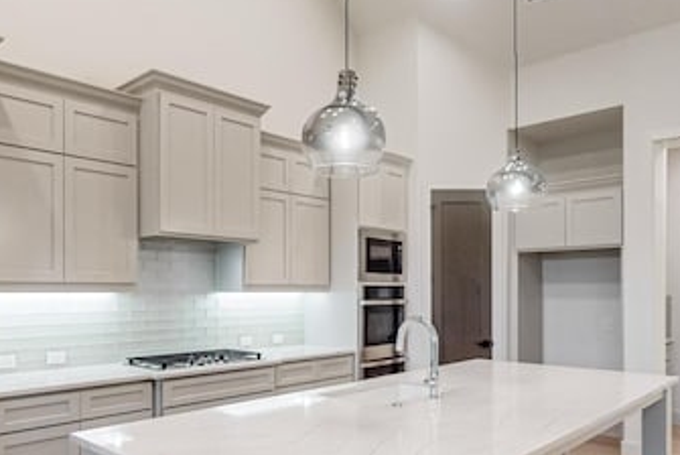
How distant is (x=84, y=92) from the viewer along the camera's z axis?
348 cm

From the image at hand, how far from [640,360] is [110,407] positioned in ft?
13.3

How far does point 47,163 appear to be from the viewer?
3.26 meters

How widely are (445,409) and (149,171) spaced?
2316 millimetres

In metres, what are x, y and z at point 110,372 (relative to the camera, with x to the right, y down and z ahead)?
(-1.35, 0.86, 3.35)

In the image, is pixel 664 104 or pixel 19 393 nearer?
pixel 19 393

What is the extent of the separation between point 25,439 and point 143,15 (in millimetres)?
2930

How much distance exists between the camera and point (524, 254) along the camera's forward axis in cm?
609

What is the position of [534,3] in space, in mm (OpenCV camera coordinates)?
(1565, -1792, 5163)

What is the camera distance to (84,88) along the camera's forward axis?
3457mm

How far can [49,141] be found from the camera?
10.8ft

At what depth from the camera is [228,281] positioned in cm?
434

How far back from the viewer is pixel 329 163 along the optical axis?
2468mm

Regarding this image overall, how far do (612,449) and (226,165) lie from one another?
407 centimetres

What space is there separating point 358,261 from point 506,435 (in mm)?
2959

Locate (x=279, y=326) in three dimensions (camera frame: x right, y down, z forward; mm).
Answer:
(-521, 841, 4931)

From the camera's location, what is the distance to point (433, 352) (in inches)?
108

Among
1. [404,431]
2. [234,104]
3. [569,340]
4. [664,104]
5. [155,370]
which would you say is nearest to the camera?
[404,431]

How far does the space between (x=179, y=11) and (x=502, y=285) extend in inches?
142

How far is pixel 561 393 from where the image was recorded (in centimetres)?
280

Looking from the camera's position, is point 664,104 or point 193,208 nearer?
point 193,208

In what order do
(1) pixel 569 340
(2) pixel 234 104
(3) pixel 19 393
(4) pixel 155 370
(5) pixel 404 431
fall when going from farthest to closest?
1. (1) pixel 569 340
2. (2) pixel 234 104
3. (4) pixel 155 370
4. (3) pixel 19 393
5. (5) pixel 404 431

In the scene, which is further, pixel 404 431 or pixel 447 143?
pixel 447 143
